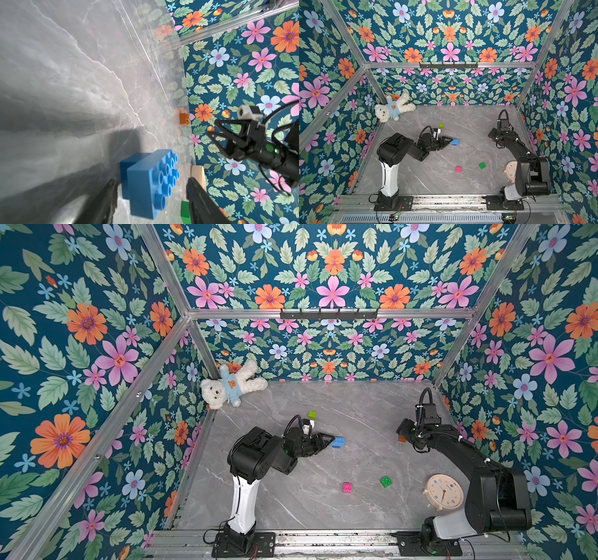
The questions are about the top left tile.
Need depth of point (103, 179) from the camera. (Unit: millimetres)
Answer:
Around 98 millimetres.
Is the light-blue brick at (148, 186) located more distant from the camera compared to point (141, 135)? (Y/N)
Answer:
N
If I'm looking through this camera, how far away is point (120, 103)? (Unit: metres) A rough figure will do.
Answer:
That's 0.13 metres.
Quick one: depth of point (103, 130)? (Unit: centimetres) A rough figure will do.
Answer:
Depth: 10 centimetres.
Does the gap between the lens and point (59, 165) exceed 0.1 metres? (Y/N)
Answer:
N
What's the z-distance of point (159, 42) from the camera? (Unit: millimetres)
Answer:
It's 285 millimetres away.
